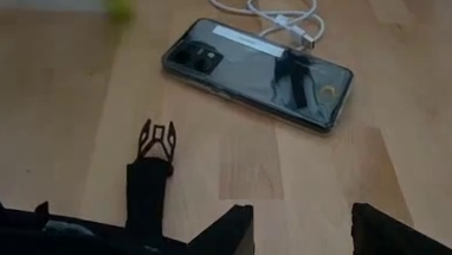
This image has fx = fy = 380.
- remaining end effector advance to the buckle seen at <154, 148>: 15.7 cm
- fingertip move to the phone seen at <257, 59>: 1.8 cm left, 1.7 cm up, 24.5 cm forward
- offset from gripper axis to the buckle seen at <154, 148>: 8.9 cm left, 3.4 cm down
